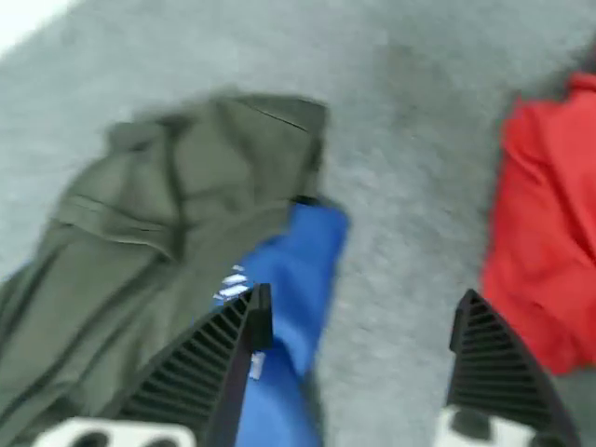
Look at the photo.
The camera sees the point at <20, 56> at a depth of 36.1 centimetres.
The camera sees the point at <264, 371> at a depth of 23.9 centimetres.
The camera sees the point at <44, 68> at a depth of 35.4 centimetres.
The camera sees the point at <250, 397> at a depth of 24.1 centimetres.
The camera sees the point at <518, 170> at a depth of 24.2 centimetres.
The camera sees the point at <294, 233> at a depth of 25.1 centimetres.
